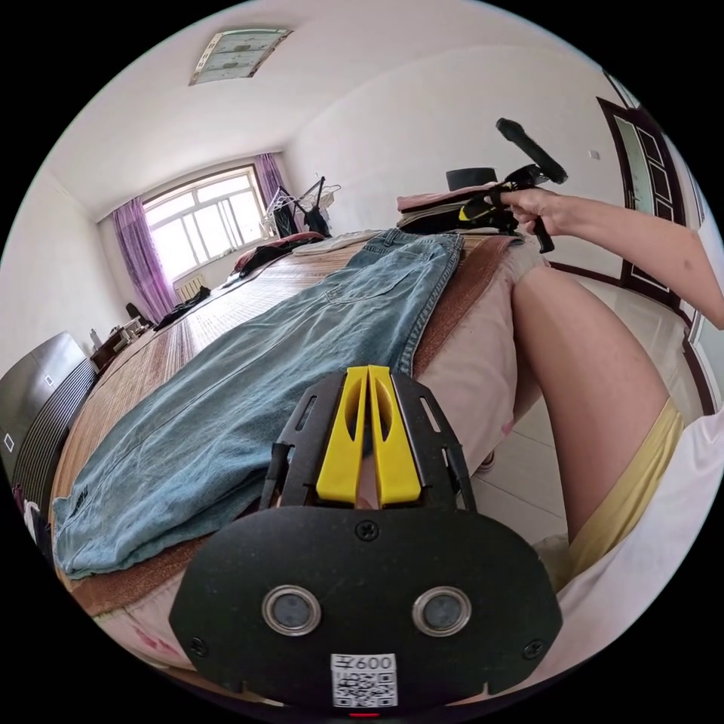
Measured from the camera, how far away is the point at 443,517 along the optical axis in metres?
0.049

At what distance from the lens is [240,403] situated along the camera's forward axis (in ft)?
0.892

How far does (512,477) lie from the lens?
0.809 m

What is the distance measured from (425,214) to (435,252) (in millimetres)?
555

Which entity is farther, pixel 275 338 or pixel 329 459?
pixel 275 338

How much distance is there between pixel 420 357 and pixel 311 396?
0.693ft

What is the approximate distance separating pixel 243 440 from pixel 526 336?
0.494 meters

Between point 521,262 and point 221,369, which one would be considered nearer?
point 221,369

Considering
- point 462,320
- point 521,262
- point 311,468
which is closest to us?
point 311,468

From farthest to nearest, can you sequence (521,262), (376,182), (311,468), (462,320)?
(376,182) → (521,262) → (462,320) → (311,468)

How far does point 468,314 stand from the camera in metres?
0.335

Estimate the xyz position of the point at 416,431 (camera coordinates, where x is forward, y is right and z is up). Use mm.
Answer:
(83, 20, -25)

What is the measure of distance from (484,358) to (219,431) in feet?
1.283

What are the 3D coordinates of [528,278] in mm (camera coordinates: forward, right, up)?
(356, 347, 196)

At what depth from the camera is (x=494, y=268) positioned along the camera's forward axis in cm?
40.2

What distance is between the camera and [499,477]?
0.835 m

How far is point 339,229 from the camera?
352.5cm

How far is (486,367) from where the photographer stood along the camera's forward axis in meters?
0.298

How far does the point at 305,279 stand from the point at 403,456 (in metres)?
0.829

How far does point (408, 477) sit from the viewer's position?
68 mm

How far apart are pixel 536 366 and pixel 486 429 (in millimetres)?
185

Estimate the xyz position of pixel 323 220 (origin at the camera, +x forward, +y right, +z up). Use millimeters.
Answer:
(2877, -672, 2361)

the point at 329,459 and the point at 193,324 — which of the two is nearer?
the point at 329,459
